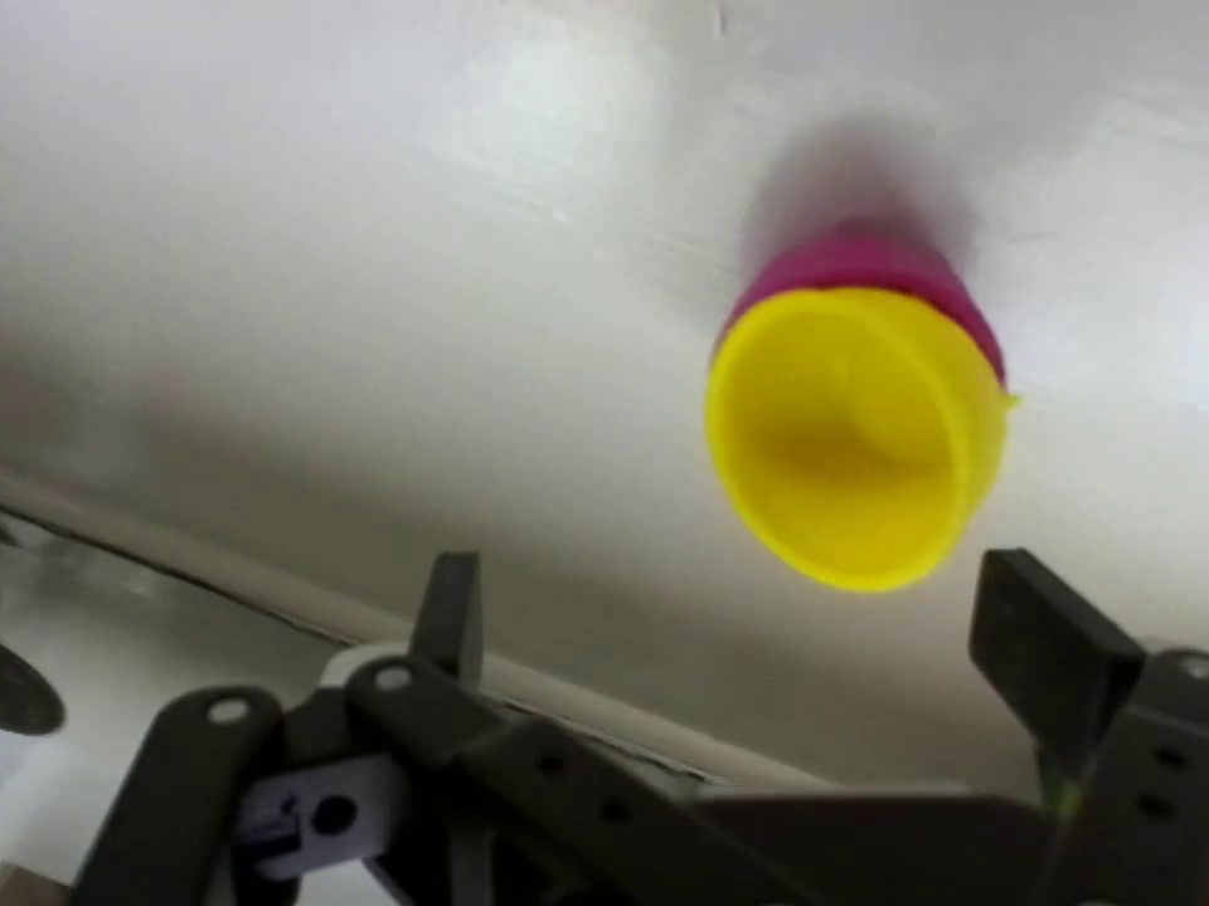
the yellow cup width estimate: 5.5 cm
